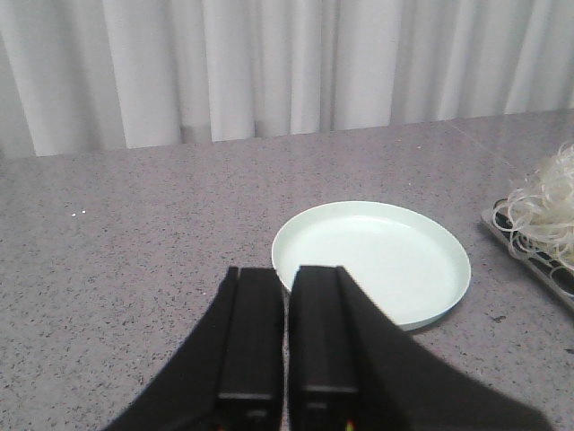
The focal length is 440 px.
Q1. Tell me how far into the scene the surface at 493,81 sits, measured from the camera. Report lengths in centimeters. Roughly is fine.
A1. I'd say 79 centimeters.

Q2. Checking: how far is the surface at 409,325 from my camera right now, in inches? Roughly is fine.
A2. Around 14 inches.

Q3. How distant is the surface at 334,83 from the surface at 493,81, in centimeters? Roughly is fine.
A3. approx 29 centimeters

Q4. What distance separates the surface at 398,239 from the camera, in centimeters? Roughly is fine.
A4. About 46 centimeters.

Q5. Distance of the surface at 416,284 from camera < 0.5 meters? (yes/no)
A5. yes

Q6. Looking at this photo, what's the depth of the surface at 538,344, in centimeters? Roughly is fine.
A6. It's 35 centimeters away.

